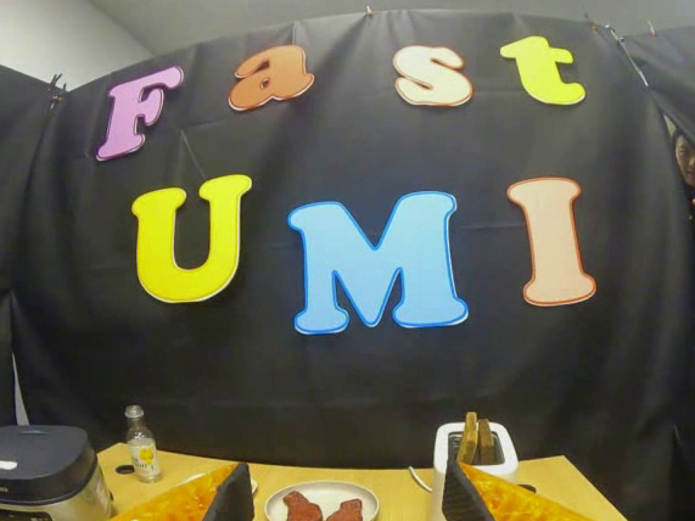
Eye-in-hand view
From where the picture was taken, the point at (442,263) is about 32.3 inches away.
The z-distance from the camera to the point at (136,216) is 36.5 inches.
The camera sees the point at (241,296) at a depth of 34.5 inches.
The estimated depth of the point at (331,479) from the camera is 27.0 inches.
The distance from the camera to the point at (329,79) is 36.9 inches.
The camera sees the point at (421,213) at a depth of 33.2 inches.
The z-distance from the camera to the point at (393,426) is 30.9 inches.
